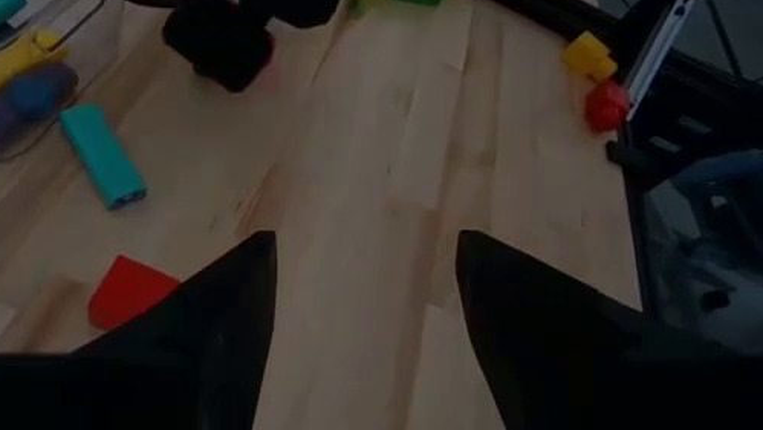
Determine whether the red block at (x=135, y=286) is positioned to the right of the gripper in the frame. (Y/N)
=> N
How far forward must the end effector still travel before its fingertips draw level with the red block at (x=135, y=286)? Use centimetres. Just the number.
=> 12.9
